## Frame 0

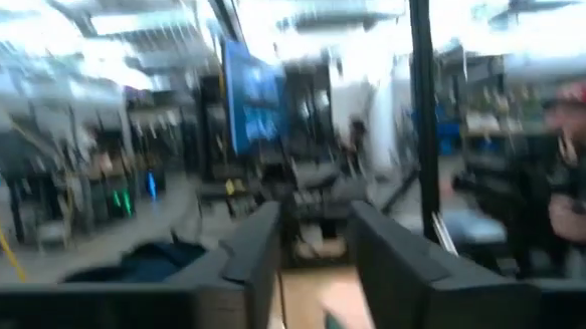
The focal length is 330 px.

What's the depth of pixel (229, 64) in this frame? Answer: About 1.19 m from the camera.
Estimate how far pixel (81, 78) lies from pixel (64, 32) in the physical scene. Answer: The distance is about 0.60 m.
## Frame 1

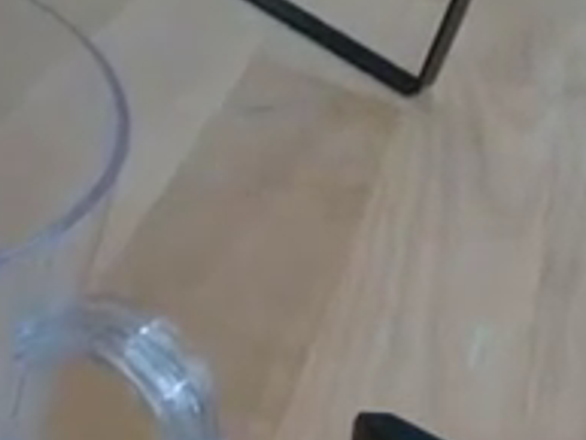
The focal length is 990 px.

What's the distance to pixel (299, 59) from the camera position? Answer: Depth: 0.33 m.
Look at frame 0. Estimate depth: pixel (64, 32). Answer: I'd estimate 4.10 m.
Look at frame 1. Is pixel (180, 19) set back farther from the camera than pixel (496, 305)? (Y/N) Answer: Y
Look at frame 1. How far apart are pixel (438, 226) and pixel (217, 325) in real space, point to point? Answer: approx 0.08 m
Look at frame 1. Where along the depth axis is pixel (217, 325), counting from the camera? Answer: The depth is 0.22 m.
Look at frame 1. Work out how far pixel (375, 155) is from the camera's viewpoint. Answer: 0.30 m from the camera.
